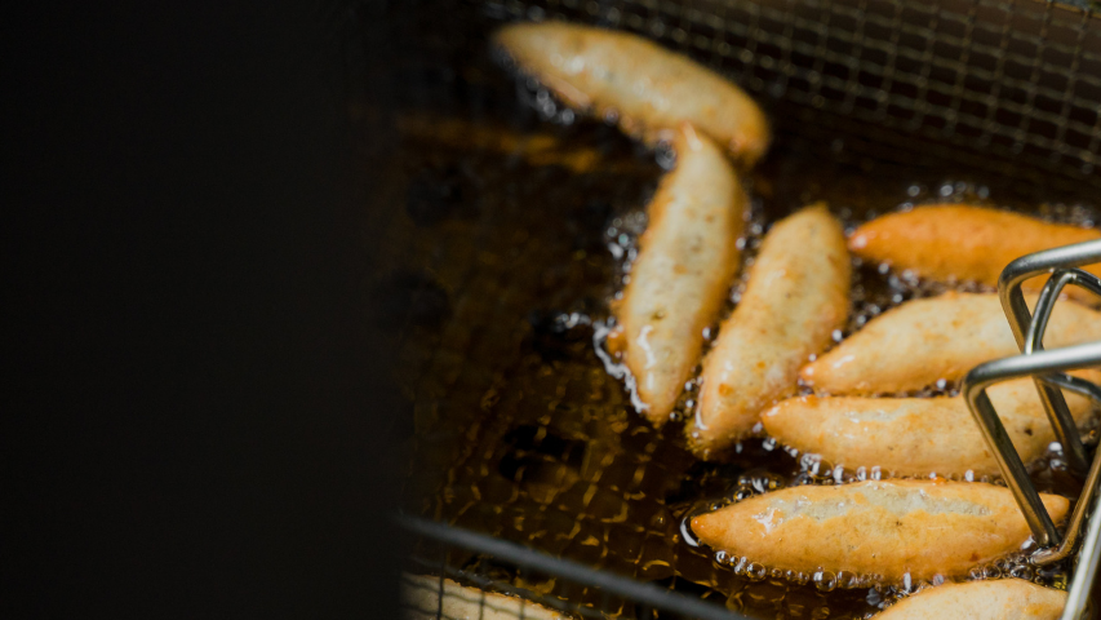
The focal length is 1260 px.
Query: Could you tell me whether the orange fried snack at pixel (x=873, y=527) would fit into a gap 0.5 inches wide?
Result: No
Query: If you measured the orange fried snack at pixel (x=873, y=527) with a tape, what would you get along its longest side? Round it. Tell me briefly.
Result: At its longest, the orange fried snack at pixel (x=873, y=527) measures roughly 5 inches.
